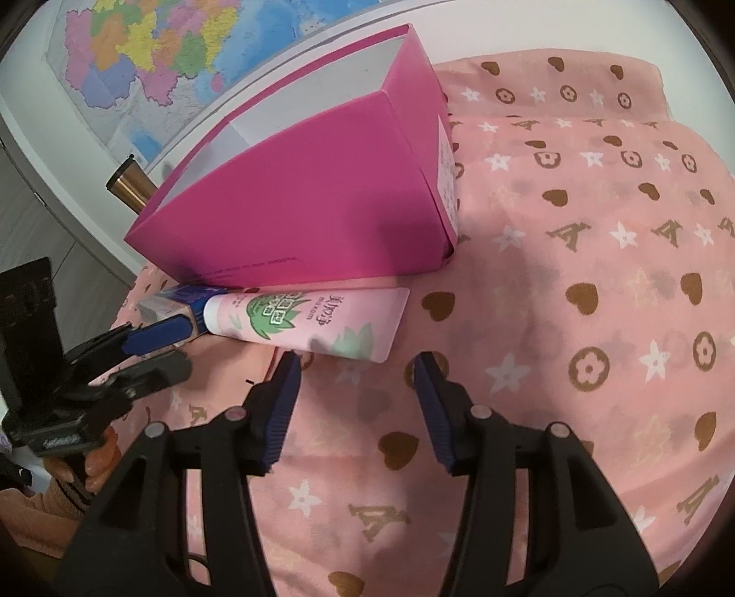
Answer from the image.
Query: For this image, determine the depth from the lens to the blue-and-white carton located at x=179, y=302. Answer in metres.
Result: 0.200 metres
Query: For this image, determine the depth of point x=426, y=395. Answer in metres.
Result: 0.097 metres
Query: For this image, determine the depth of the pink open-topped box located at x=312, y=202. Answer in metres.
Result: 0.130 metres
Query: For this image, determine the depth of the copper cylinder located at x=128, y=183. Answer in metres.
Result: 0.389 metres
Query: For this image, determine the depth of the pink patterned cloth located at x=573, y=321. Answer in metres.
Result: 0.103 metres
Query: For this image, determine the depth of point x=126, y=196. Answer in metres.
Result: 0.398 metres
